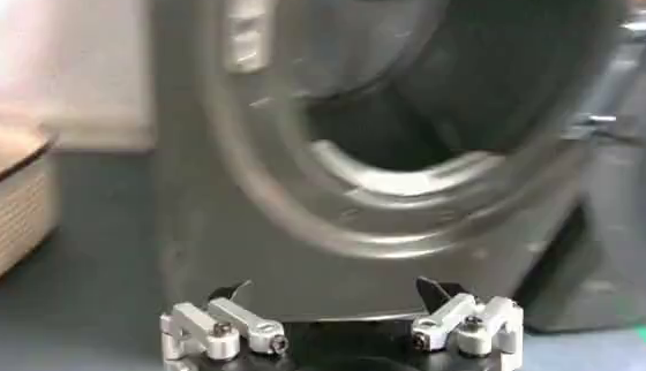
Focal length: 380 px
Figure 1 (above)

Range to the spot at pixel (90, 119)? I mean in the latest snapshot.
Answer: 104.7 cm
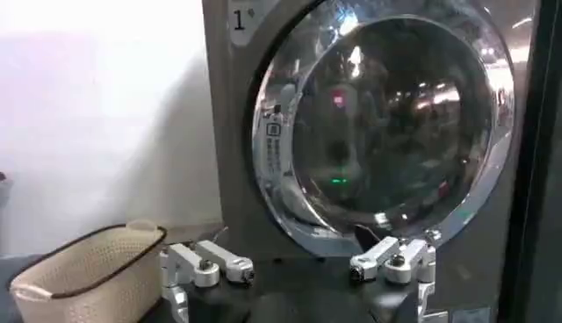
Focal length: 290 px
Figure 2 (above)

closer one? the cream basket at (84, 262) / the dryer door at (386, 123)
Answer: the dryer door
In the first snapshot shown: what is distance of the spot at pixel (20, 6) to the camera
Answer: 87.4 cm
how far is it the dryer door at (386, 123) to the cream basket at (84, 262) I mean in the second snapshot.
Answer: 101.0 cm
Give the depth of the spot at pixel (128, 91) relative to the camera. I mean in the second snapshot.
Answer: 120.9 cm
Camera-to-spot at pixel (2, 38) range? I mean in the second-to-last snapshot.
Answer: 89.5 cm
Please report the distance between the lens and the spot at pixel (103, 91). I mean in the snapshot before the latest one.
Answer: 101.7 cm
